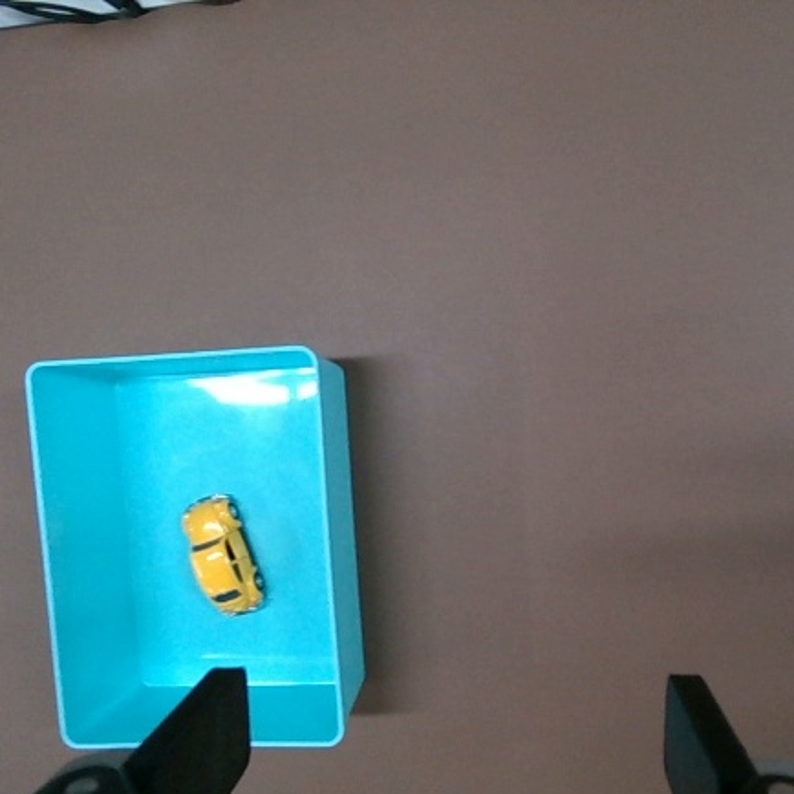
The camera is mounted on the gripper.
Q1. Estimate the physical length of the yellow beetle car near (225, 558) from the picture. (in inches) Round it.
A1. About 4 inches

